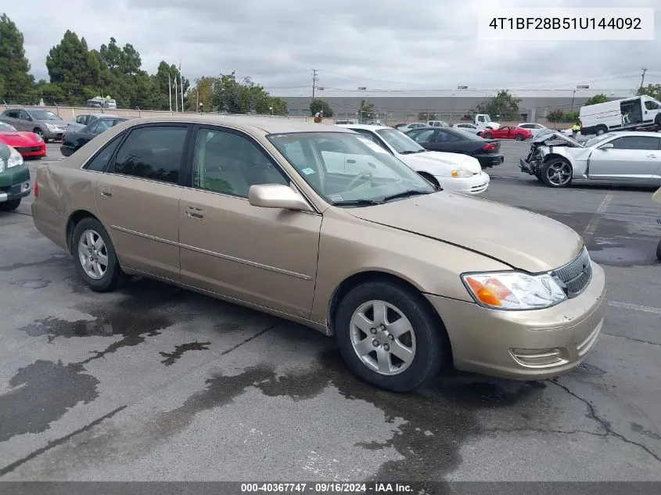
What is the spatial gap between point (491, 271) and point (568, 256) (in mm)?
662

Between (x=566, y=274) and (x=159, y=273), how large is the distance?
3.12 meters

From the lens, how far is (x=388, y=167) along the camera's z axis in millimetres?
4621

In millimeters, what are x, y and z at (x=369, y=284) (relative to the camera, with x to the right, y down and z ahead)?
(239, 225, 3414)

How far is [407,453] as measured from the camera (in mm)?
2891

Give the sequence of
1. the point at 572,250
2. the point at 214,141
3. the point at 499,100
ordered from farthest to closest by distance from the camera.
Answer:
the point at 499,100
the point at 214,141
the point at 572,250

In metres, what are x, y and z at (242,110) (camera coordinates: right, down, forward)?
(-8.92, -13.81, 56.34)

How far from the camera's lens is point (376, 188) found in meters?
4.17

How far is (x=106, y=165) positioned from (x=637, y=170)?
12880 mm

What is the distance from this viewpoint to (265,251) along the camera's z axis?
386 centimetres

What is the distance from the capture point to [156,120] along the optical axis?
482 centimetres

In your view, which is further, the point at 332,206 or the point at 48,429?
the point at 332,206

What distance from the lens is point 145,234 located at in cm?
459

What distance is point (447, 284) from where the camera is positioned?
3.13m

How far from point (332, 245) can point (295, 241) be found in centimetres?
30

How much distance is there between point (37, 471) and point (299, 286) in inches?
70.7

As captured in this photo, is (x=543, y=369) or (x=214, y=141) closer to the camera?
(x=543, y=369)

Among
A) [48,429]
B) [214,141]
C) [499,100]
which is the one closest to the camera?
[48,429]

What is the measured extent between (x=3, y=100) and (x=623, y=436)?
48230 mm

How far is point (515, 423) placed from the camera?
321 centimetres

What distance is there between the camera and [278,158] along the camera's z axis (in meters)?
3.96

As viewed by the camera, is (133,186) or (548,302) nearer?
(548,302)

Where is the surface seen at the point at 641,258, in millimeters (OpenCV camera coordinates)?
(3906, 137, 7008)
